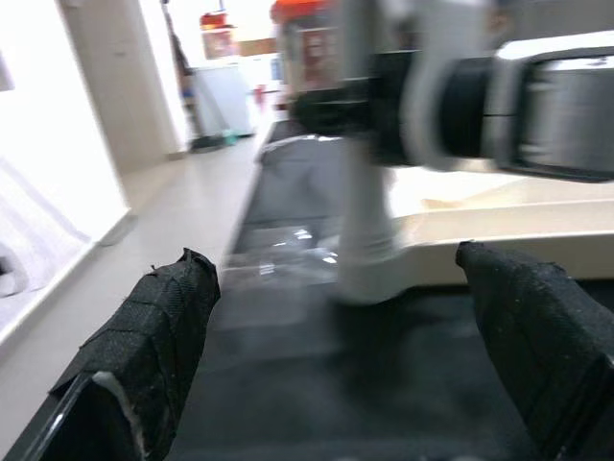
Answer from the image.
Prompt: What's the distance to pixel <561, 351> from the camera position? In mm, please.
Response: Roughly 65 millimetres from the viewpoint.

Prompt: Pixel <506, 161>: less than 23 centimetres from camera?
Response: Yes

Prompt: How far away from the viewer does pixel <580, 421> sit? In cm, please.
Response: Close to 6 centimetres.

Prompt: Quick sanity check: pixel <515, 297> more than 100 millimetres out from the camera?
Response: No

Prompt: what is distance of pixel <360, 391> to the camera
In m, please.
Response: I'd say 0.20 metres.

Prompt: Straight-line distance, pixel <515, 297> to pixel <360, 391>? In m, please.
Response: It's about 0.14 metres.

